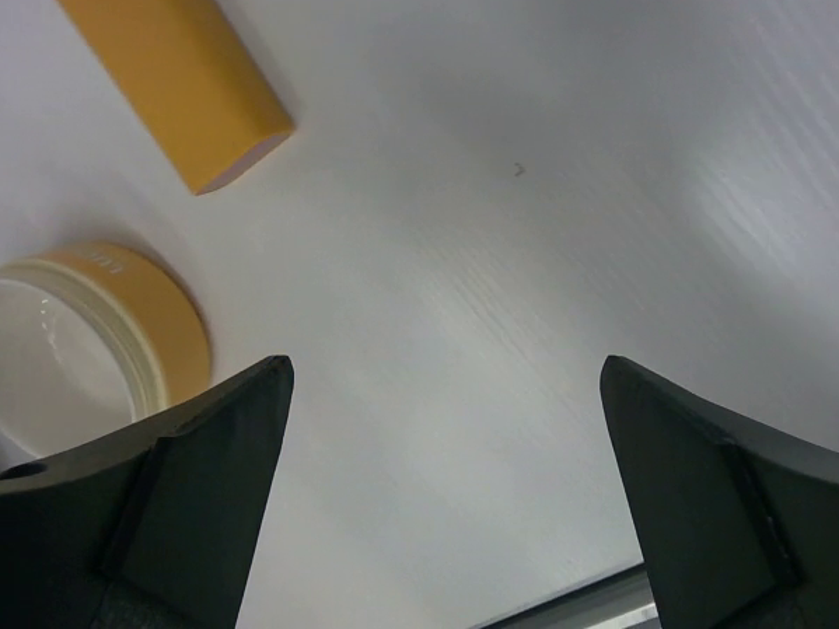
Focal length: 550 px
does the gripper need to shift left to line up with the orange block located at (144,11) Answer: Yes
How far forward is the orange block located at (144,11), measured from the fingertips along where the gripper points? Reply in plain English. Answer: Only counting the approach direction, the orange block located at (144,11) is forward of the fingertip plane by 0.141 metres.
